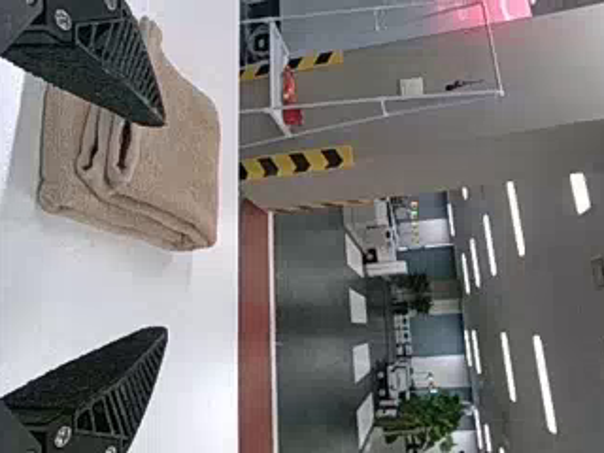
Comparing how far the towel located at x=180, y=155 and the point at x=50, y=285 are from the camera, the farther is the towel located at x=180, y=155.
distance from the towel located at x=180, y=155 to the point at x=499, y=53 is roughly 2.3 m
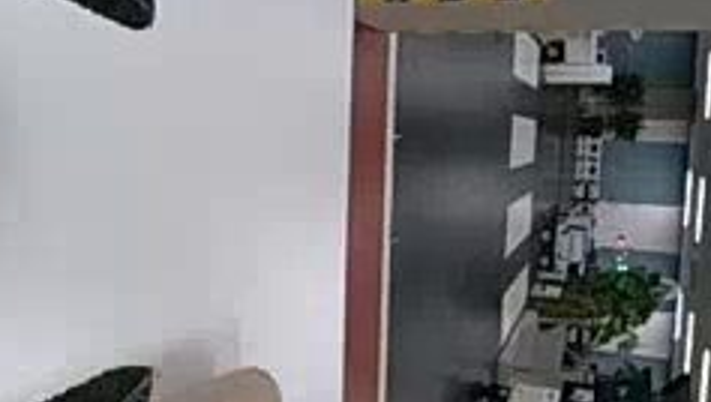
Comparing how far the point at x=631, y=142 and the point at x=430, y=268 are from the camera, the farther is the point at x=631, y=142.
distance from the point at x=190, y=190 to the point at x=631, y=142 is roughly 13.8 m
